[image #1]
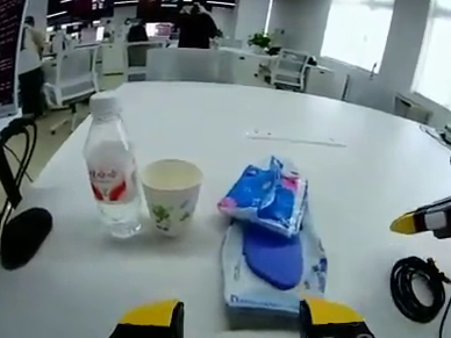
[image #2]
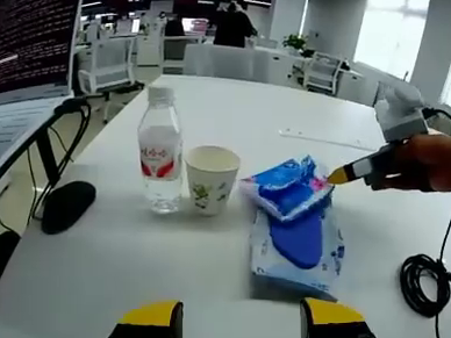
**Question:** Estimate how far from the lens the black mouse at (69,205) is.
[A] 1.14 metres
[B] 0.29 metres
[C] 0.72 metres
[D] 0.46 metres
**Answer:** [B]

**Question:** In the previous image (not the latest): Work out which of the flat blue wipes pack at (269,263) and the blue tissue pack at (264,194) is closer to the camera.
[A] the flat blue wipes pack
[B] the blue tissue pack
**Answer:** [A]

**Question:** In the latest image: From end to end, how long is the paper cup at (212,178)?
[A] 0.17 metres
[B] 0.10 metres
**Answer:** [B]

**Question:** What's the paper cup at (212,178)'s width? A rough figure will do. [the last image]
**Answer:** 0.06 metres

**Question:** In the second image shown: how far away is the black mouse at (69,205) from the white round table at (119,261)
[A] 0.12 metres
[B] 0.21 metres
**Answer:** [A]

